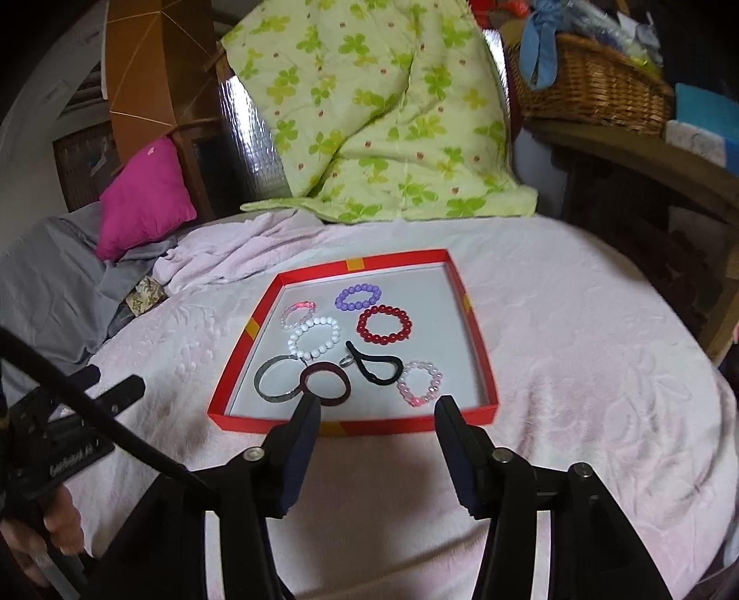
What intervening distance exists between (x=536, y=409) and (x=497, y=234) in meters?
0.39

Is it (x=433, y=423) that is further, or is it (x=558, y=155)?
(x=558, y=155)

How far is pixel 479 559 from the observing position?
11.7 centimetres

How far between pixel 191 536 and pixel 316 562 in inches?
6.16

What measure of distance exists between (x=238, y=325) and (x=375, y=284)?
0.21 m

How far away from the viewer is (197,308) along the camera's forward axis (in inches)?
18.98

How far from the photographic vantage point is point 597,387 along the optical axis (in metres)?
0.21

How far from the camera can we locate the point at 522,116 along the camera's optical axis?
0.71m

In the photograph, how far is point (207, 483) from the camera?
60mm

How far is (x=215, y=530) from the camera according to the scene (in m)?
0.16

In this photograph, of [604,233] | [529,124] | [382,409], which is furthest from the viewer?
[604,233]

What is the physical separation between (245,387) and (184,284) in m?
0.48

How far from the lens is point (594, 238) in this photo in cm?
46.8

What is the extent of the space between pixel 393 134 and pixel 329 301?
2.081 feet

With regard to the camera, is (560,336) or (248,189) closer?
(560,336)

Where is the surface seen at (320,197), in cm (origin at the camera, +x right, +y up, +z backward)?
(-15.8, 33.3, -87.5)

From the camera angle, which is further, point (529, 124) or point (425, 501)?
point (529, 124)

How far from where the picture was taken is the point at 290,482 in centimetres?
7.0

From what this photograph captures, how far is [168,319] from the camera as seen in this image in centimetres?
47.4

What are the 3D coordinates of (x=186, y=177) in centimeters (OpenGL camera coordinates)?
(-61.5, 43.1, -75.5)

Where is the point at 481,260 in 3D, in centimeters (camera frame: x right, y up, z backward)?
(17.9, 6.5, -42.9)

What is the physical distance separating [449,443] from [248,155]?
1165 millimetres

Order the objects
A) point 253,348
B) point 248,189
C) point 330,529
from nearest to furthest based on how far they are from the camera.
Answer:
point 330,529 < point 253,348 < point 248,189
